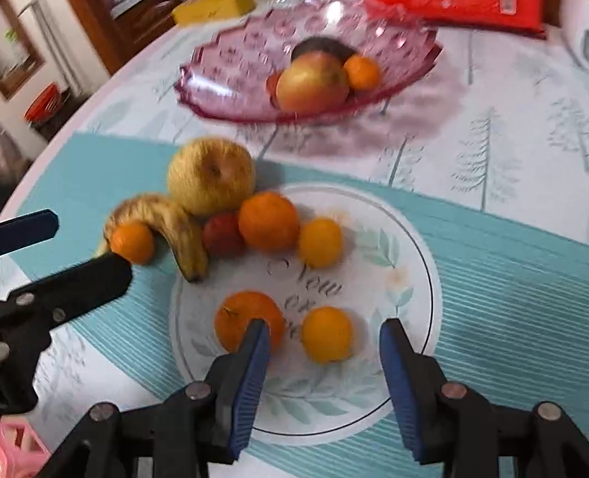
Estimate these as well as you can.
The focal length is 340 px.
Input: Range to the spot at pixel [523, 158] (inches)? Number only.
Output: 9.9
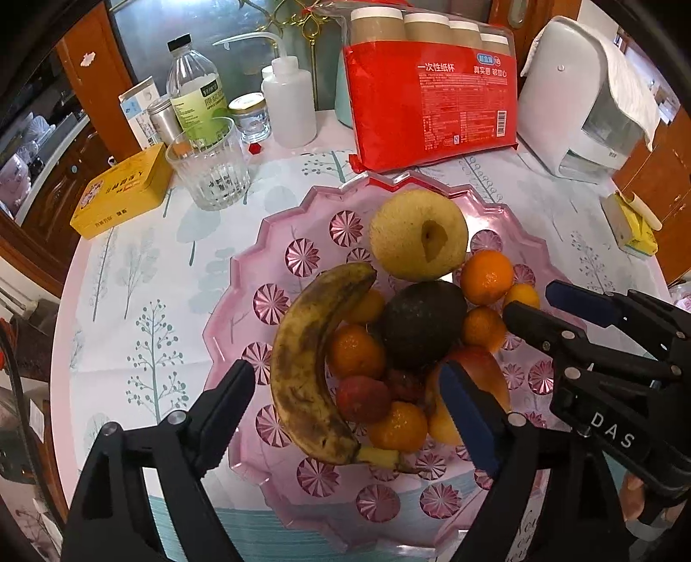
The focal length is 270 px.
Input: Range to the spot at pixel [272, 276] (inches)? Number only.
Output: 7.3
